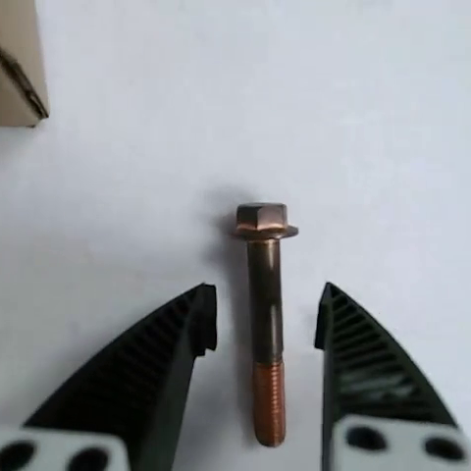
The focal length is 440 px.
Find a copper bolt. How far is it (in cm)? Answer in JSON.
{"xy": [264, 324], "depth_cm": 11.5}
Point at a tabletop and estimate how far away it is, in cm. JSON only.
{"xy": [414, 118], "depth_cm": 12.9}
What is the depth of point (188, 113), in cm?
11.3
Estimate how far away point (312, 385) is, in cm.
12.5
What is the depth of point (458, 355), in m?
0.137
